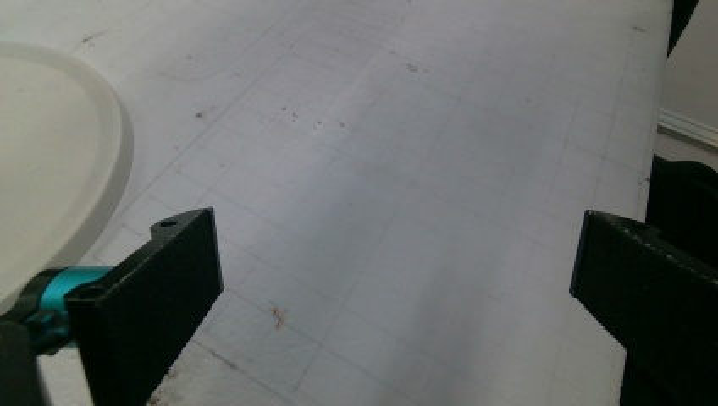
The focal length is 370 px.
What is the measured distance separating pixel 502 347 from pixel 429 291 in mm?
40

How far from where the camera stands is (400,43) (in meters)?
0.274

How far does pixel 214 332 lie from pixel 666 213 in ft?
1.098

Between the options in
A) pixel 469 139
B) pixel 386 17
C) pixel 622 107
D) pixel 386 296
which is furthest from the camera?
pixel 386 17

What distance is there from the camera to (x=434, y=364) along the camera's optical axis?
159 mm

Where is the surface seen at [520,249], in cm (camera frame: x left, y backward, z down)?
(-8.3, -19.0, 2.4)

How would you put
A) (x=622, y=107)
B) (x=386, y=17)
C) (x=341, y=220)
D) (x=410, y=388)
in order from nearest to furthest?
(x=410, y=388), (x=341, y=220), (x=622, y=107), (x=386, y=17)

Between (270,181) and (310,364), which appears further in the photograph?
(270,181)

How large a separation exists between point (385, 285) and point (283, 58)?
0.581 ft

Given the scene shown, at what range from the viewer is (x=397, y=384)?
0.155 m

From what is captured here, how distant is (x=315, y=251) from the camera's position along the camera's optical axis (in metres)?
0.185

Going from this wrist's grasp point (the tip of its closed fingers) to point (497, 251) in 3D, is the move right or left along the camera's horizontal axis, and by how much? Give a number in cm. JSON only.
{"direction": "right", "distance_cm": 6.1}

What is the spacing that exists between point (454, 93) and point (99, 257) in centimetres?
22.8

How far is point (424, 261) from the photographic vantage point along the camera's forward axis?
0.184m

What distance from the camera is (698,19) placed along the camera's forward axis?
0.849 m

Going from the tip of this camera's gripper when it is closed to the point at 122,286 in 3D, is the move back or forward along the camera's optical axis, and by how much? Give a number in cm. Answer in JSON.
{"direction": "back", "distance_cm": 5.0}

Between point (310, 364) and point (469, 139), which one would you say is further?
point (469, 139)

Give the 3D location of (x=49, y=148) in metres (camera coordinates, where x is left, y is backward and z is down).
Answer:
(0.170, -0.201, -0.030)

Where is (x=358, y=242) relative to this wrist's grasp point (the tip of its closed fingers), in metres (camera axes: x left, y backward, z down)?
(0.010, -0.075, 0.013)

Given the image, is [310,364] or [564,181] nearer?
[310,364]

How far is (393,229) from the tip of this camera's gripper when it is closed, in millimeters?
80

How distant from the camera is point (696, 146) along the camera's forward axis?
3.401 ft

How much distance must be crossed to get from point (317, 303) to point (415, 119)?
5.15 inches

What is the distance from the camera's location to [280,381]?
0.153 metres

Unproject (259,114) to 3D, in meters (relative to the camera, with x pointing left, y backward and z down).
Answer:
(0.063, -0.231, -0.056)

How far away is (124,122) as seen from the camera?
0.705 ft

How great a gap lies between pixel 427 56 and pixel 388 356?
0.207 meters
